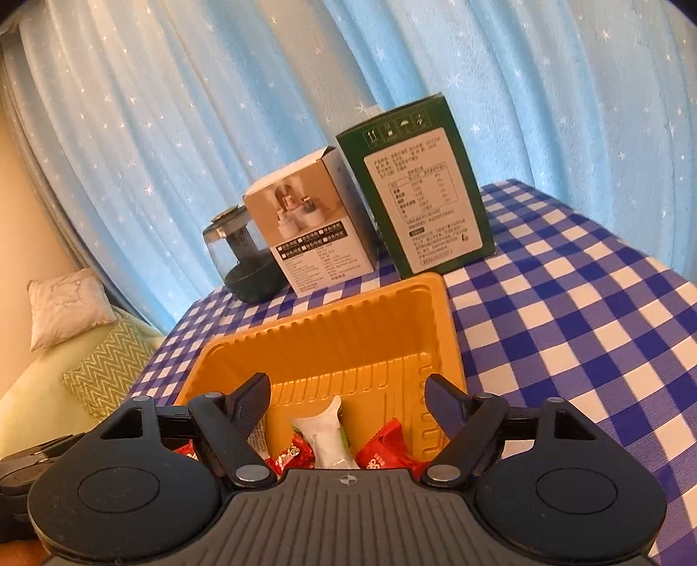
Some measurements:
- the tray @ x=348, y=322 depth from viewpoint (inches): 11.8
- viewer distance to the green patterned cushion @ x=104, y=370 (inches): 38.2
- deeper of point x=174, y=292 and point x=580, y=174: point x=174, y=292
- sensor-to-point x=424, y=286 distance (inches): 10.5
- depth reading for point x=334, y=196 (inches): 16.8
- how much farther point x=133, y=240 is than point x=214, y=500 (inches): 39.8
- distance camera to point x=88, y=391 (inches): 35.5
